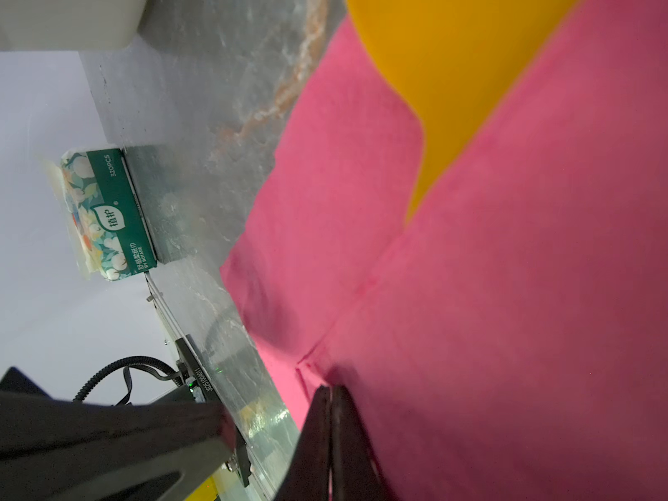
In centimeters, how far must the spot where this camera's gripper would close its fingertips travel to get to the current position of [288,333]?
2.6

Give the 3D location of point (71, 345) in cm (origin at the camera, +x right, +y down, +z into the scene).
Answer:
(-47.4, 16.0, 50.5)

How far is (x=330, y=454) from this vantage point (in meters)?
0.071

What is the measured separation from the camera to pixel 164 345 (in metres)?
0.614

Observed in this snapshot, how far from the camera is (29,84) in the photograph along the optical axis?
36.8cm

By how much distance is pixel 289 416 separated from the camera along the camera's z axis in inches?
5.89

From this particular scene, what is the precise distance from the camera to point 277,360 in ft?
0.396

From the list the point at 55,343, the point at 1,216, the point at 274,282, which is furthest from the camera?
the point at 55,343

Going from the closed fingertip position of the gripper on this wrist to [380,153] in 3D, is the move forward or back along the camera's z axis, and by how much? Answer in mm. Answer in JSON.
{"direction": "back", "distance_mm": 43}

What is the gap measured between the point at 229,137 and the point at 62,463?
0.333 ft

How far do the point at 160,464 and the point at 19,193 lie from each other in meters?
0.526

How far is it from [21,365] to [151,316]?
0.626 ft

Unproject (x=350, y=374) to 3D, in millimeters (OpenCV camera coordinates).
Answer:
(5, 34, 84)

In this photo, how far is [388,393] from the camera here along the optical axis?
0.239ft

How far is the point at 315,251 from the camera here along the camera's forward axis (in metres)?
0.079

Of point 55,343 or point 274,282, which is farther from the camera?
point 55,343

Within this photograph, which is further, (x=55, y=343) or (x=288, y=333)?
(x=55, y=343)

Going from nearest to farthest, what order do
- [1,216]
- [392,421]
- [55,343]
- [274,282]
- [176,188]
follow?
[392,421]
[274,282]
[176,188]
[1,216]
[55,343]

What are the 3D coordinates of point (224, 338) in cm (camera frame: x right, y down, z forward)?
(-8.1, 6.0, 20.8)

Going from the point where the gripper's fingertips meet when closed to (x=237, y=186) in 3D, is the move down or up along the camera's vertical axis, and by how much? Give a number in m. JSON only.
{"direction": "up", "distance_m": 0.072}

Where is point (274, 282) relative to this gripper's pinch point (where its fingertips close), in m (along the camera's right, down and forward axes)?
(-0.020, -0.036, 0.008)

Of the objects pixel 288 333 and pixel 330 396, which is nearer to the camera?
pixel 330 396

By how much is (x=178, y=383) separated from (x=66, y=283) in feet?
0.868

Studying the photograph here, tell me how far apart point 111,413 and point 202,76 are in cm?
11.2

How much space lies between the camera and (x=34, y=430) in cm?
7.7

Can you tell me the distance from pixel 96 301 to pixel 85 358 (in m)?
0.111

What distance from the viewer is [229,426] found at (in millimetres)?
93
